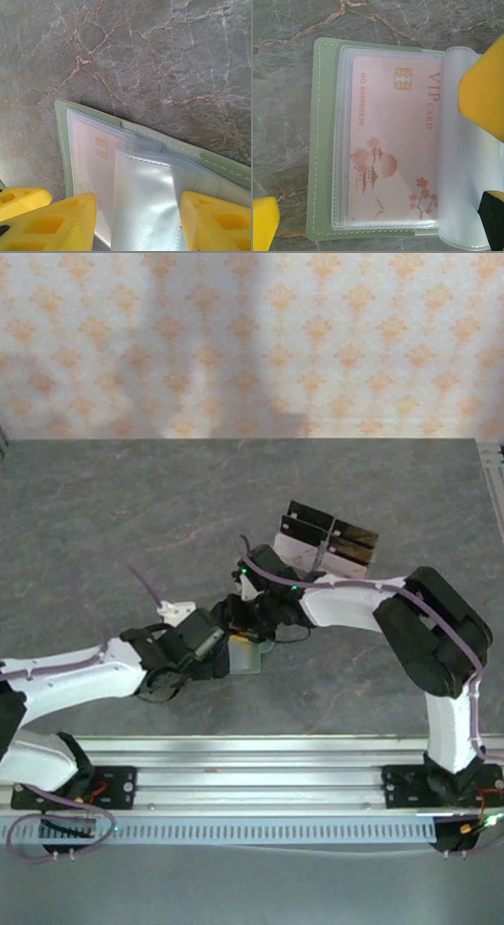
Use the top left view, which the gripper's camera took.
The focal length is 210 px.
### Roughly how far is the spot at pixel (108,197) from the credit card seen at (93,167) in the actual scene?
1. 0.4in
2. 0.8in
2.

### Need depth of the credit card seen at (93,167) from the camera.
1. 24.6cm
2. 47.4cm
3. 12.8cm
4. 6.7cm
3.

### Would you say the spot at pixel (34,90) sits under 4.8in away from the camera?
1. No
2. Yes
1.

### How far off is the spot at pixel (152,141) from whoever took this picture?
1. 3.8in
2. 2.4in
1.

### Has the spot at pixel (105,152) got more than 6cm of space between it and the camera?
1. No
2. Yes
2.

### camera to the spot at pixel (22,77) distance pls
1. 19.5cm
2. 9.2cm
1.

